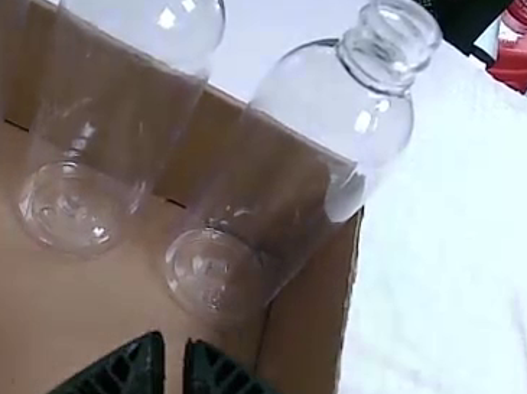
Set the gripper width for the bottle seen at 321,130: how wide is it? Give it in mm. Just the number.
43
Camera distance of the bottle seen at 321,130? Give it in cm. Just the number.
16.9
